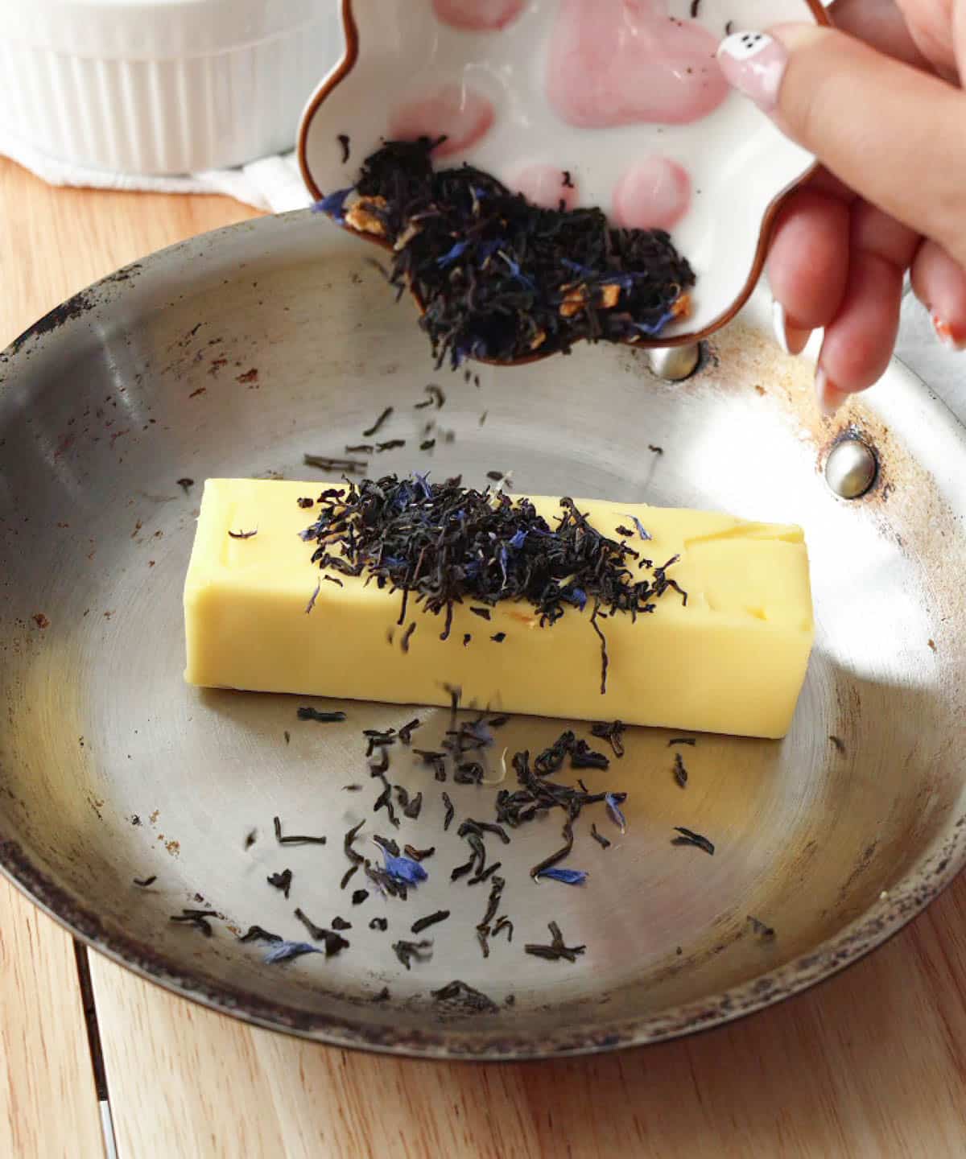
Question: Could you estimate how far the stick of butter at x=505, y=650 is from the camera in centimetres?
Answer: 36.7 cm

Question: What's the 3D distance the spot at pixel x=522, y=595 to the stick of butter at x=505, y=650 in centimetres?
Answer: 1.1 cm

Question: Depth estimate for the spot at pixel x=522, y=595, please. Give it in centimetres.
Answer: 36.4 cm

